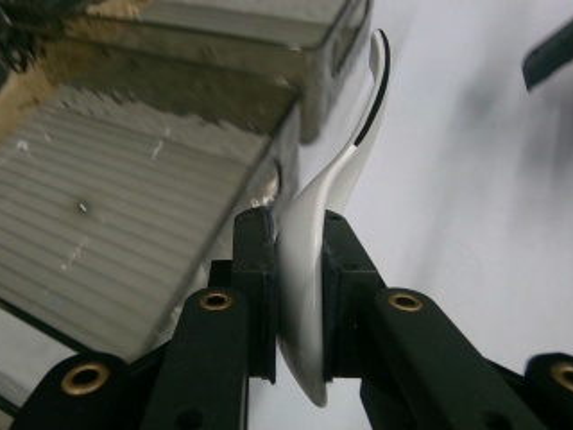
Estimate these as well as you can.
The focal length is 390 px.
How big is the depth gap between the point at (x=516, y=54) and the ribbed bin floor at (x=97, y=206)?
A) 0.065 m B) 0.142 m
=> A
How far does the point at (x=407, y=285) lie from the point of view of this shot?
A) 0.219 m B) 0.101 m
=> A
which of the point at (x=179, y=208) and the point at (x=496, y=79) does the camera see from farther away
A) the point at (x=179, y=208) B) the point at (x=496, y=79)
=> B
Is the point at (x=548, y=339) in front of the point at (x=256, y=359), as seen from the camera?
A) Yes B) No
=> B
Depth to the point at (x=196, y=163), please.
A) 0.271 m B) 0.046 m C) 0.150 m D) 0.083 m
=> A
